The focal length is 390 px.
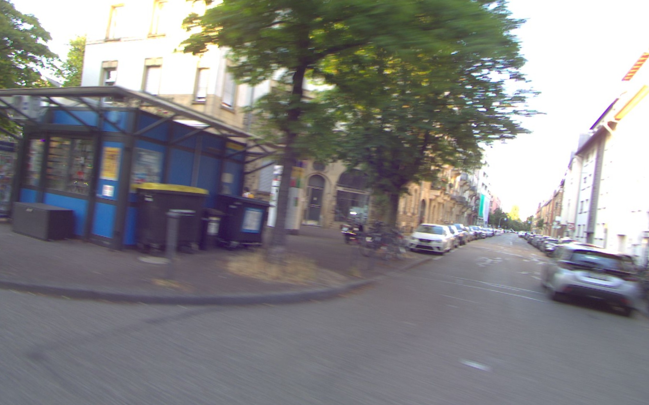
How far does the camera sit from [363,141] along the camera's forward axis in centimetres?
1195

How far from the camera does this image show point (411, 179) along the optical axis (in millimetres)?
15010

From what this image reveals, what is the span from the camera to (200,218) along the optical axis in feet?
25.7

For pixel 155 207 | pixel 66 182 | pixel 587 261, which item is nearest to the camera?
pixel 155 207

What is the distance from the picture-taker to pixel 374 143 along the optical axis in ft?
38.6

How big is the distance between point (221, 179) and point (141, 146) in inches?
96.0

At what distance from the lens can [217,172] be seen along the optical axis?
950 cm

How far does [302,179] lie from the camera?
55.6 feet

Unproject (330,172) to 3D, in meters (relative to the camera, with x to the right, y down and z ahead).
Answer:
(0.35, -1.77, 23.95)

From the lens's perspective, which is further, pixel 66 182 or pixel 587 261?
pixel 587 261

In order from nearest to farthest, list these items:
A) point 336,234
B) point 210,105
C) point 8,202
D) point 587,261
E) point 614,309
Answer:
point 8,202 < point 614,309 < point 587,261 < point 210,105 < point 336,234

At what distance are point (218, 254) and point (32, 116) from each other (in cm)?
484

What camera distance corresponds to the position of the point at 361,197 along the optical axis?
27.1 meters

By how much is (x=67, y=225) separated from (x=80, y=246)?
621mm

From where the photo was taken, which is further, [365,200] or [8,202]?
[365,200]

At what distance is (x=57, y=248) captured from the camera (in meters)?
6.78

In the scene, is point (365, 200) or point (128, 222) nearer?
point (128, 222)

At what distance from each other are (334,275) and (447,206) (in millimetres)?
44945

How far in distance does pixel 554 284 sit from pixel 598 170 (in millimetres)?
38767

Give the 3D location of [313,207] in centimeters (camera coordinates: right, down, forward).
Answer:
(-68, 30, 2383)

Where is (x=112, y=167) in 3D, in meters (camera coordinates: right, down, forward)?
(-4.15, -0.66, 7.41)

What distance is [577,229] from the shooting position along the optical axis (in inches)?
1920

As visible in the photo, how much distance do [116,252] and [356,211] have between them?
19269 millimetres
